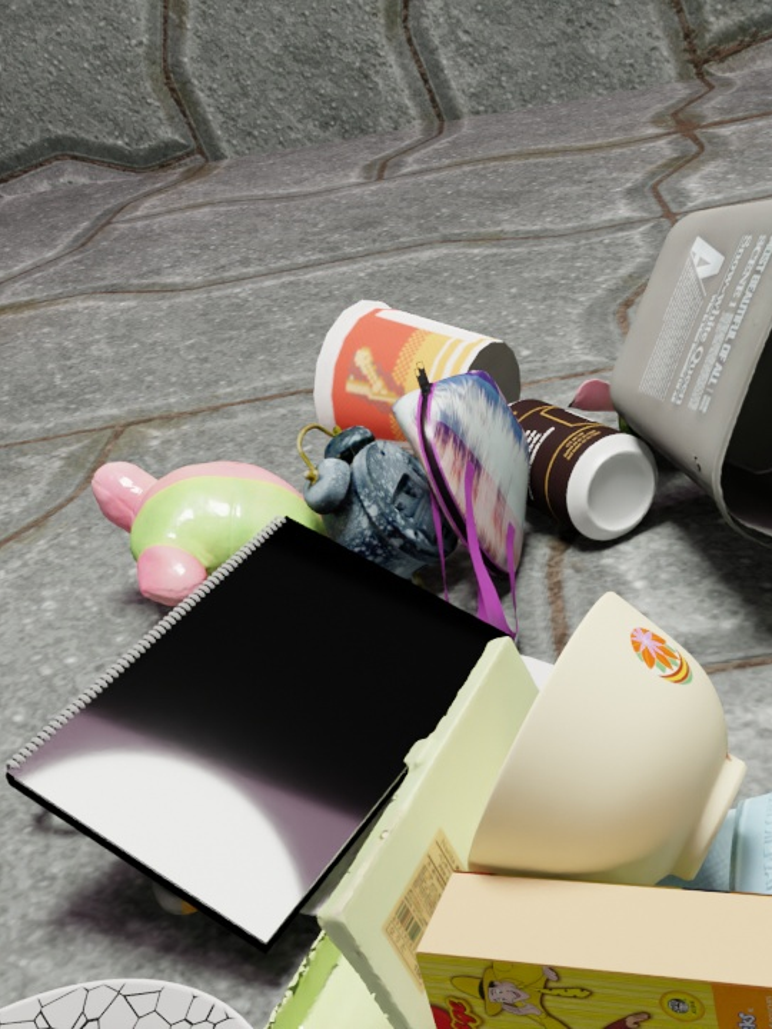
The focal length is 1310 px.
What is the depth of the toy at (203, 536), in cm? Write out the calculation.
Edge pixels: (137, 579), (303, 495)
Actual size ≈ 12.7 cm
Size in the image = √((303 - 137)² + (579 - 495)²) = 186 px
Distance = focal length × actual size / size in the image = 1310 × 12.7 / 186 = 89.4 cm
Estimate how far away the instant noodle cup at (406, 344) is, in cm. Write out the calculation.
Edge pixels: (319, 353), (520, 396)
Actual size ≈ 16.1 cm
Size in the image = √((520 - 319)² + (396 - 353)²) = 206 px
Distance = focal length × actual size / size in the image = 1310 × 16.1 / 206 = 102.4 cm
